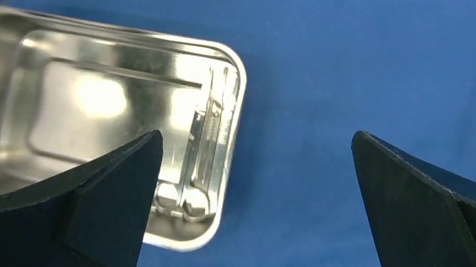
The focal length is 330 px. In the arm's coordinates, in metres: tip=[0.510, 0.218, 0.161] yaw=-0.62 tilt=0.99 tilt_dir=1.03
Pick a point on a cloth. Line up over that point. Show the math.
Cloth: pixel (368, 7)
Where the gripper would land: (278, 138)
Gap right in the image ≈ 0.078 m
Gap up in the image ≈ 0.111 m
Image right, in the arm's axes = (cos(yaw), sin(yaw)) = (cos(-0.62), sin(-0.62)) = (0.814, -0.581)
Image up, in the arm's axes = (-sin(yaw), cos(yaw)) = (0.581, 0.814)
Move = gap right × image right + gap up × image up = 0.078 × (0.814, -0.581) + 0.111 × (0.581, 0.814) = (0.128, 0.045) m
Target = tip + move = (0.510, 0.218) + (0.128, 0.045) = (0.638, 0.263) m
Length of the move = √(0.128² + 0.045²) = 0.136 m
Lined up to begin with (within 0.02 m)? 0.136 ≥ 0.02, so no
